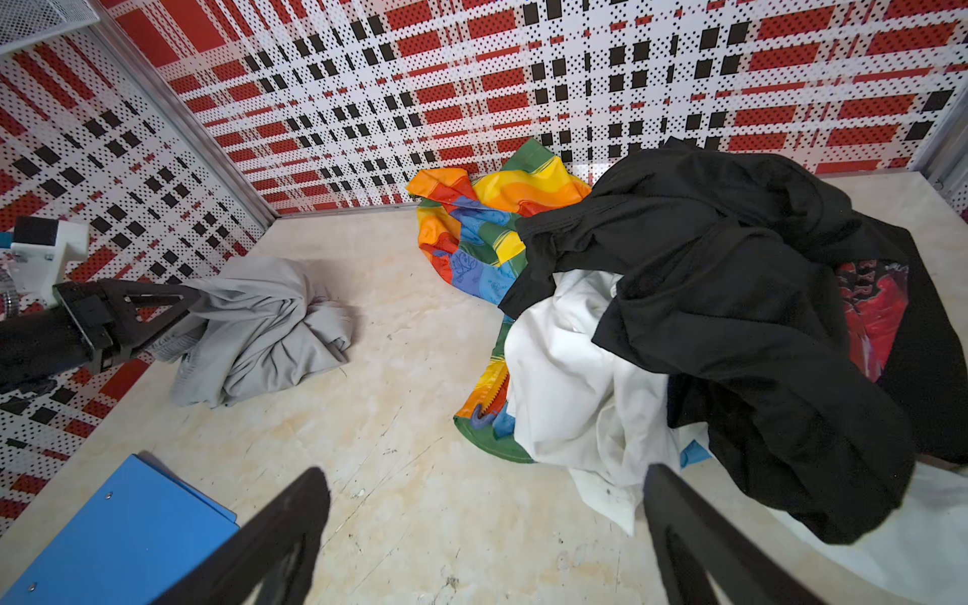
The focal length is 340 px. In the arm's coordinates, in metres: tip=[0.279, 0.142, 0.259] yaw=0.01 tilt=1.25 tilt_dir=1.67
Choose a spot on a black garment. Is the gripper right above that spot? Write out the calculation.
Black garment: pixel (724, 234)
Going straight down, the gripper lands at: (563, 590)
Gap right in the image ≈ 0.134 m
Gap up in the image ≈ 0.135 m
Image right, in the arm's axes = (cos(yaw), sin(yaw)) = (cos(0.01), sin(0.01)) = (1.000, 0.010)
Image up, in the arm's axes = (-sin(yaw), cos(yaw)) = (-0.010, 1.000)
Move = gap right * image right + gap up * image up = 0.134 * (1.000, 0.010) + 0.135 * (-0.010, 1.000) = (0.133, 0.136) m
New position = tip + move = (0.279, 0.142) + (0.133, 0.136) = (0.412, 0.278) m
Length of the move = sqrt(0.133^2 + 0.136^2) = 0.190 m
Lined up (within 0.02 m)? 0.190 >= 0.02, so no
